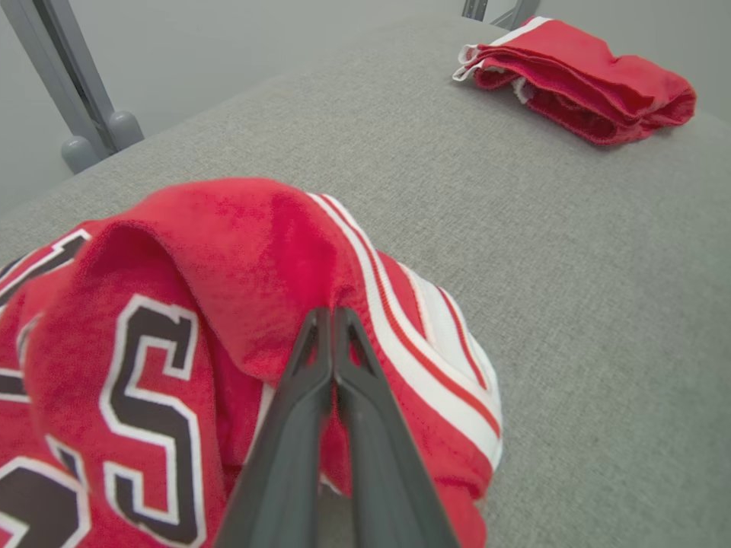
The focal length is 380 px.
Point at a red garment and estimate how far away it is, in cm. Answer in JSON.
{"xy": [614, 97], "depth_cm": 26.2}
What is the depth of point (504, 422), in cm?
16.1
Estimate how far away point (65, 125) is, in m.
0.470
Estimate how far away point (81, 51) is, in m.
0.441
